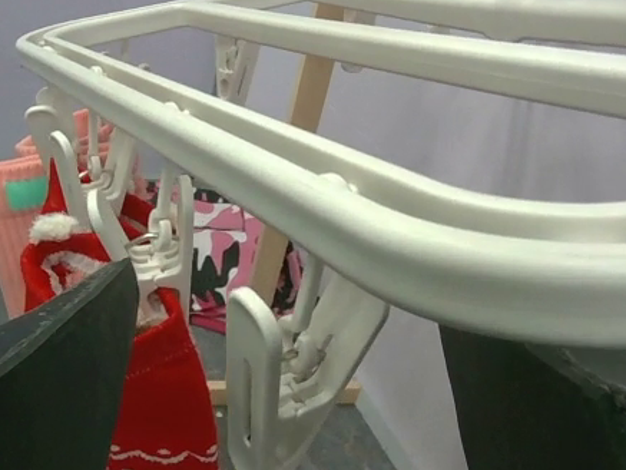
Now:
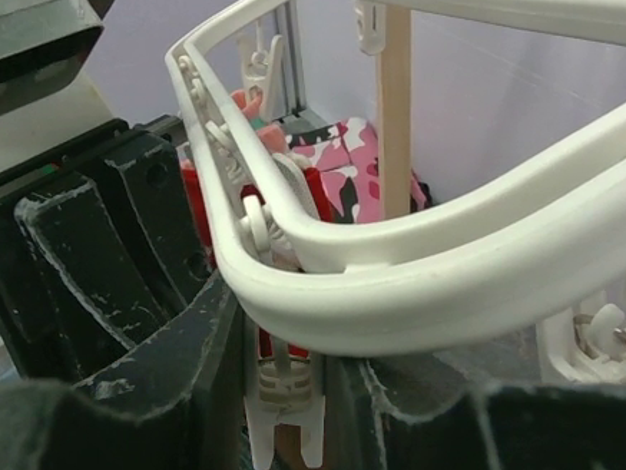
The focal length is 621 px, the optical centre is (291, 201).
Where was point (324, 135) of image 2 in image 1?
[227, 197]
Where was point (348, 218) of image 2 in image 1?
[224, 279]
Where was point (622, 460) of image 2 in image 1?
on the gripper
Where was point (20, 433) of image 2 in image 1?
on the gripper
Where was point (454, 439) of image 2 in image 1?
on the gripper
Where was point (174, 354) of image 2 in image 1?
on the gripper
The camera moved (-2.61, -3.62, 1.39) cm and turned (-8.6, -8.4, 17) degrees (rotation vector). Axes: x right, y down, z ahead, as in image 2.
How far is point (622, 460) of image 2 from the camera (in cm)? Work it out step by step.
Same point in image 1: it moves with the camera, so can't triangulate
Depth ≈ 3.1 cm
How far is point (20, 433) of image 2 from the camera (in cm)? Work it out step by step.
Same point in image 1: it moves with the camera, so can't triangulate
Depth ≈ 3.2 cm
